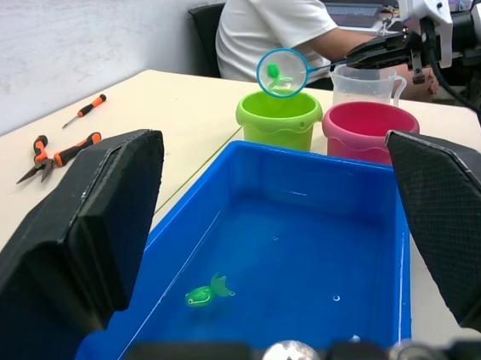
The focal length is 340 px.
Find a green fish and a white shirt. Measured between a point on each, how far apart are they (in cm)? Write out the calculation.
Green fish: pixel (202, 295), depth ~ 27.8 cm
White shirt: pixel (274, 11), depth ~ 91.0 cm
Difference across the image ~ 52.0 cm
Depth difference = 91.0 - 27.8 = 63.2 cm
Total distance = sqrt(difference across the image**2 + depth difference**2) = sqrt(52.0**2 + 63.2**2) = 81.8 cm
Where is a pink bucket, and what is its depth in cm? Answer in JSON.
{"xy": [351, 139], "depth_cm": 36.5}
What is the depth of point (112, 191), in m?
0.06
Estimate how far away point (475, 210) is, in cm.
6.3
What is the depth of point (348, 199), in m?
0.35
